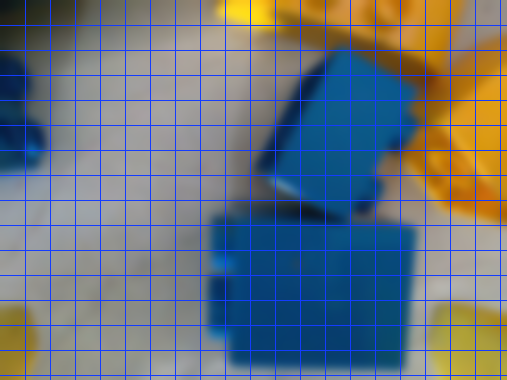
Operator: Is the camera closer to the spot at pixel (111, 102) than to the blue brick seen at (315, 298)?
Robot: No
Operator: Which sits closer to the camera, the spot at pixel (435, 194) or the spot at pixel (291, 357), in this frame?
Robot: The spot at pixel (291, 357)
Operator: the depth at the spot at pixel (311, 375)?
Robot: 121 millimeters
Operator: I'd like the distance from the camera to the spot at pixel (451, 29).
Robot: 103 millimeters
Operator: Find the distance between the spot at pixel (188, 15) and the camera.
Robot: 108 millimeters
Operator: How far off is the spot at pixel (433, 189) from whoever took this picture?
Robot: 118 millimeters
